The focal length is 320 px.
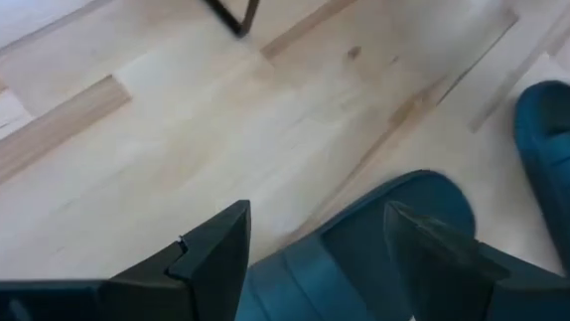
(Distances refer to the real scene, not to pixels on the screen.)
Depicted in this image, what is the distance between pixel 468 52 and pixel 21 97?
374 mm

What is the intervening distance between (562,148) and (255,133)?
0.265 meters

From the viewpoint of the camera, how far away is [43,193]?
202 mm

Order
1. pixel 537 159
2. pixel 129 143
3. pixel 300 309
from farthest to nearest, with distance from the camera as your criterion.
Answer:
pixel 537 159
pixel 129 143
pixel 300 309

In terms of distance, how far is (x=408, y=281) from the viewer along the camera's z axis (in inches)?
3.48

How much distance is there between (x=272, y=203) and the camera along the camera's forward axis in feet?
0.783

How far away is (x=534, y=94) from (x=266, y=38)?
0.848 ft

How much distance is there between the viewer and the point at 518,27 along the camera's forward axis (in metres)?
0.342

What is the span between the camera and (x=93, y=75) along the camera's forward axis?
222mm

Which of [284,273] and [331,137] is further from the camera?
[331,137]

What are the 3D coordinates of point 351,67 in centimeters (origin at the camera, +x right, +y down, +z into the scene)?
(5.7, -8.0, 27.6)

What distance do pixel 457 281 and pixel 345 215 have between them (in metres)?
0.155

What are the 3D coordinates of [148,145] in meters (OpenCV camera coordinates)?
(-0.094, -0.010, 0.224)

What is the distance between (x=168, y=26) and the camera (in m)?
0.243

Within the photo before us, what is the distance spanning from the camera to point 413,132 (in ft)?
0.914

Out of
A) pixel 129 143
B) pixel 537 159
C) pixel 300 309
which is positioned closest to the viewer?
pixel 300 309

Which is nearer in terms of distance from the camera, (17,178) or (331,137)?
(17,178)

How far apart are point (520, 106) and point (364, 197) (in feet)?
0.622

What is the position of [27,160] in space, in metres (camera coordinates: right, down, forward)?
(-0.162, 0.000, 0.203)

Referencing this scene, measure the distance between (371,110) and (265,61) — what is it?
0.098m

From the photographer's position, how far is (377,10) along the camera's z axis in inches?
11.61

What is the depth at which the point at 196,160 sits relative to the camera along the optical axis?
0.230m
